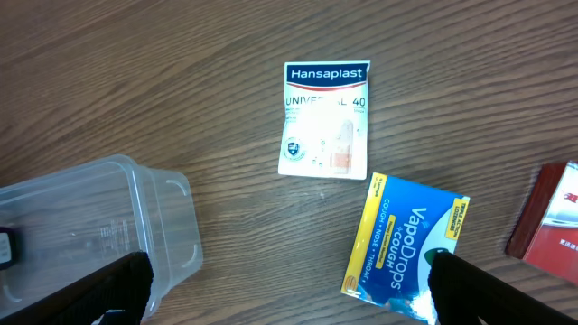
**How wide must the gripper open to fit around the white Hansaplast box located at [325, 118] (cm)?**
7.3

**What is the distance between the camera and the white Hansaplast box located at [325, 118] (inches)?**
10.2

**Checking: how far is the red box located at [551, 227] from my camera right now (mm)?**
224

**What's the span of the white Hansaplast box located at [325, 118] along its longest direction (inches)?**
4.1

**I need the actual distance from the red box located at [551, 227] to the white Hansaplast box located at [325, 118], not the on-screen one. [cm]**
19.5

